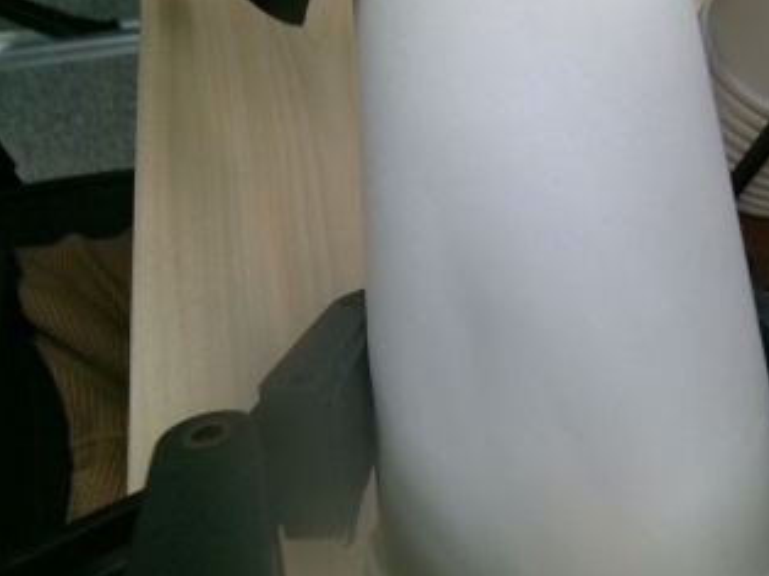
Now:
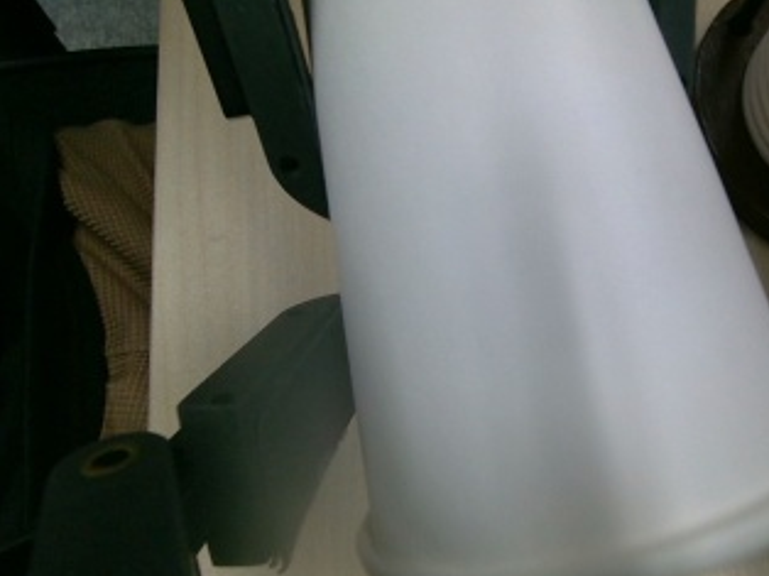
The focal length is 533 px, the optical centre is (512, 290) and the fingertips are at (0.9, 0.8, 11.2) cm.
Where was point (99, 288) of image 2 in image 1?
[62, 384]
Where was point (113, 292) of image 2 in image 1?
[78, 387]
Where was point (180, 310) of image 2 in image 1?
[159, 369]
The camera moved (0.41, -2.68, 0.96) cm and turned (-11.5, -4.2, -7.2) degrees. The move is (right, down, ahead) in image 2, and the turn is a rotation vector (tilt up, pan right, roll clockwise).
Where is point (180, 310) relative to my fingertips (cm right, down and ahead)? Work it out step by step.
Match in image 1: (159, 369)
Lens distortion: small
Without the rotation = (159, 369) rotated by (11.5, 4.2, 7.2) degrees = (213, 220)
Disparity in y = 220 - 310 = -90 px
Pixels from centre = 220 - 290 = -70 px
Depth = (focal length * move down - pixels from centre * move ahead) / disparity = (533 * (-2.68) - (-70) * 0.96) / (-90) = (-1428.44 - (-67.2)) / (-90) = -1361.24 / (-90) = 15.1 cm
Right of the camera = (x - centre x) * depth / focal length = (180 - 512) * 15.1 / 533 = -9.4 cm
Down from the camera = (y - centre y) * depth / focal length = (310 - 290) * 15.1 / 533 = 0.6 cm
Offset = (right, down, depth) - fingertips = (-9.4, 0.6, 15.1) - (0.9, 0.8, 11.2) = (-10.3, -0.2, 3.9) cm
Is that point where the fingertips would close? no
